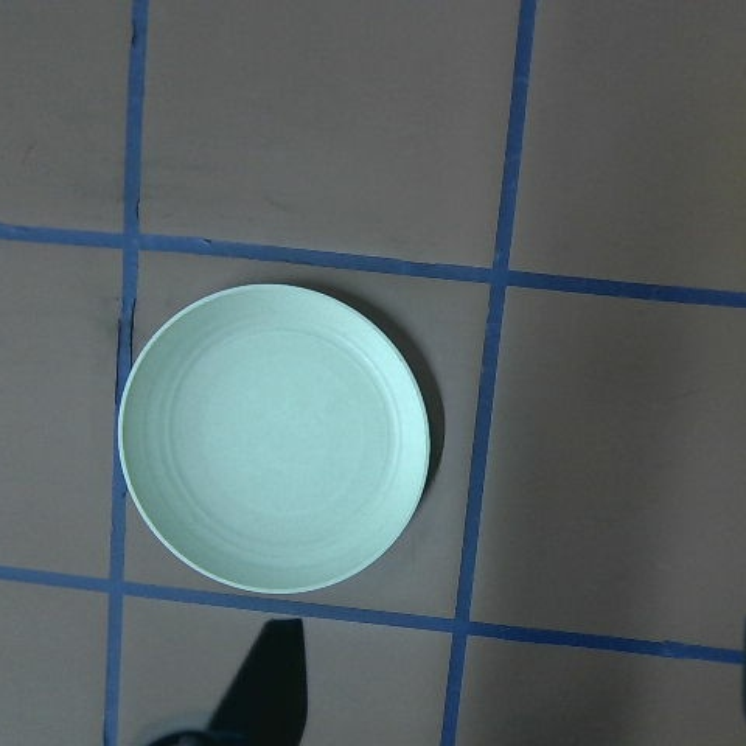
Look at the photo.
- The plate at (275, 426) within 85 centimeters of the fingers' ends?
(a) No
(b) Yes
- (b) Yes
